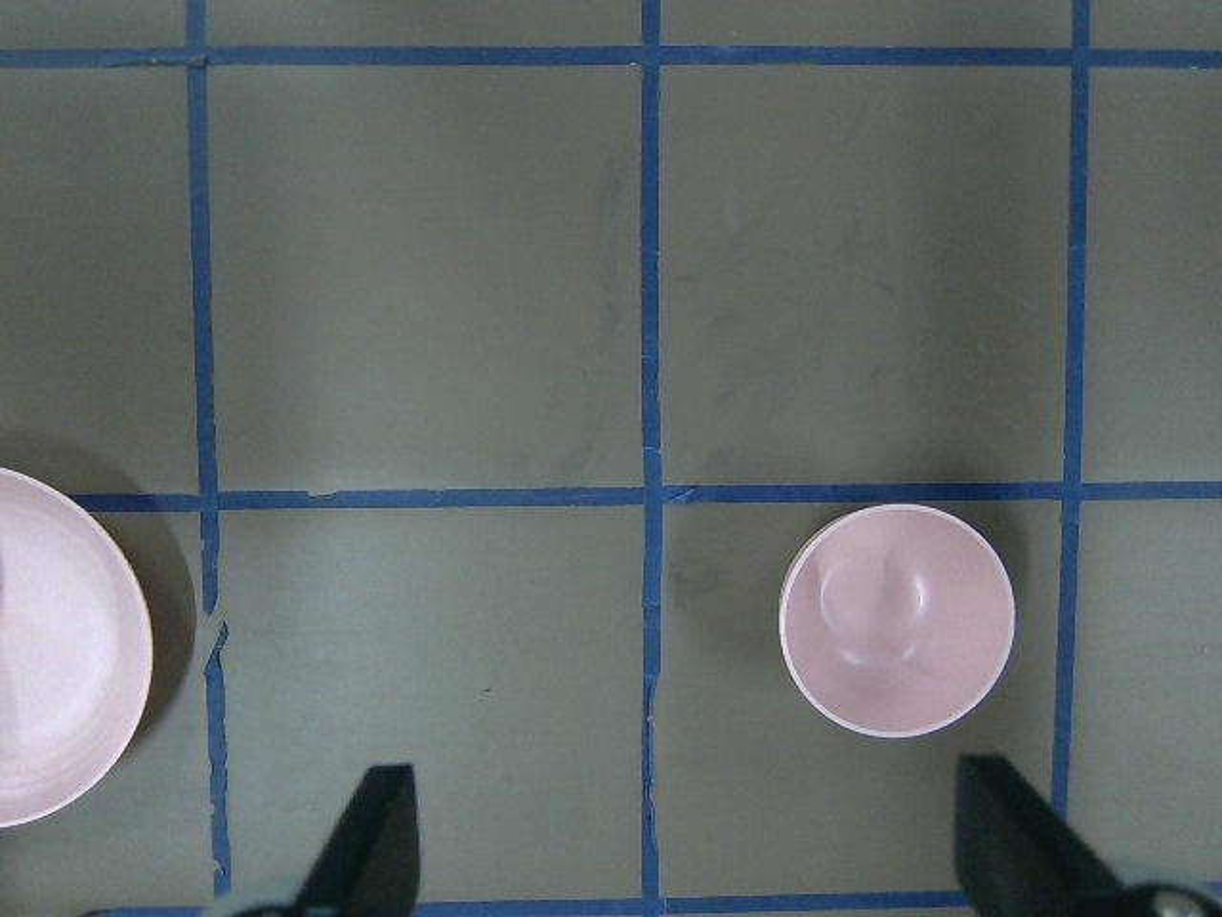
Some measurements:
To fit around the bowl at pixel <898, 597>, the fingers should spread 11.9cm.
The vector from the bowl at pixel <898, 597> to the plate at pixel <73, 612> has a length of 45.3cm.
